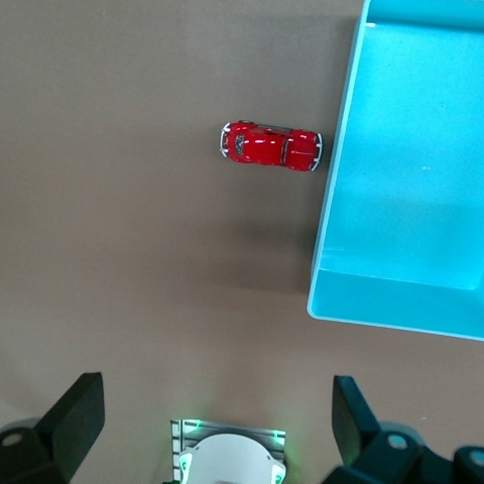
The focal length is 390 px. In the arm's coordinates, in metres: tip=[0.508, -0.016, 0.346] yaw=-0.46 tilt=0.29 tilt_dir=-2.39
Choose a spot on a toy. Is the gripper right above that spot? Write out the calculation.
Toy: at (248, 141)
Spot straight below the gripper: (264, 185)
Offset right in the picture ~ -0.016 m
Offset up in the picture ~ 0.058 m
Picture right, in the arm's axes = (cos(yaw), sin(yaw)) = (cos(-0.46), sin(-0.46)) = (0.896, -0.444)
Picture up, in the arm's axes = (-sin(yaw), cos(yaw)) = (0.444, 0.896)
Move = offset right * picture right + offset up * picture up = -0.016 * (0.896, -0.444) + 0.058 * (0.444, 0.896) = (0.011, 0.059) m
Target = tip + move = (0.508, -0.016) + (0.011, 0.059) = (0.519, 0.043) m
Distance to move = sqrt(0.011**2 + 0.059**2) = 0.060 m
Lined up (within 0.02 m)? 0.060 >= 0.02, so no
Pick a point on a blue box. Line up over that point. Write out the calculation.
Blue box: at (443, 237)
Spot straight below the gripper: (264, 185)
Offset right in the picture ~ 0.226 m
Offset up in the picture ~ -0.063 m
Picture right, in the arm's axes = (cos(yaw), sin(yaw)) = (cos(-0.46), sin(-0.46)) = (0.896, -0.444)
Picture up, in the arm's axes = (-sin(yaw), cos(yaw)) = (0.444, 0.896)
Move = offset right * picture right + offset up * picture up = 0.226 * (0.896, -0.444) + (-0.063) * (0.444, 0.896) = (0.175, -0.157) m
Target = tip + move = (0.508, -0.016) + (0.175, -0.157) = (0.683, -0.173) m
Distance to move = sqrt(0.175**2 + (-0.157)**2) = 0.235 m
Lined up to begin with (within 0.02 m)? 0.235 >= 0.02, so no
